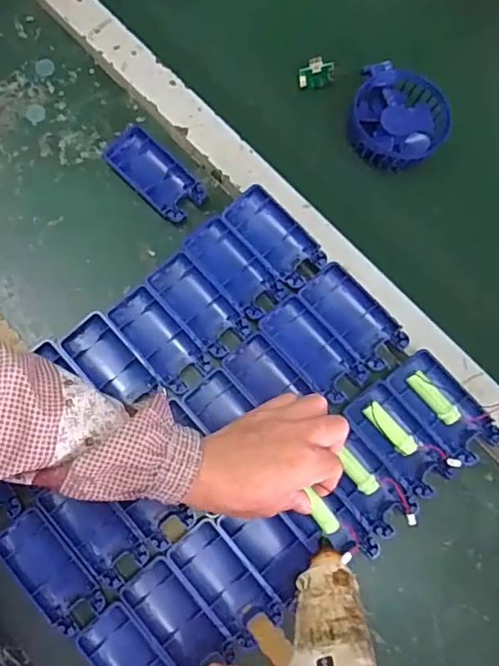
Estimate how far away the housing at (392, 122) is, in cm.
50.0
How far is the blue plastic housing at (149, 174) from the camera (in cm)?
48.5
